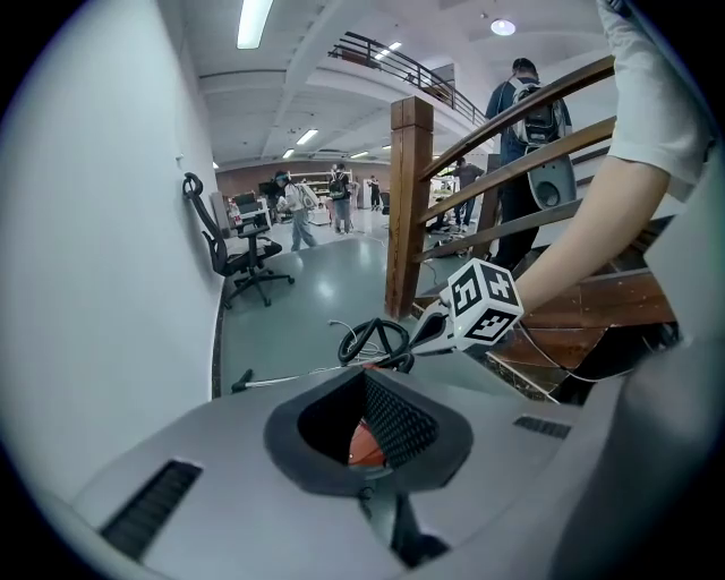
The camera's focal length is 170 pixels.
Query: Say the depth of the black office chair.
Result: 1.19 m
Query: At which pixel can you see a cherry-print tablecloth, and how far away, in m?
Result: not in frame
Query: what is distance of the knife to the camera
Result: not in this picture
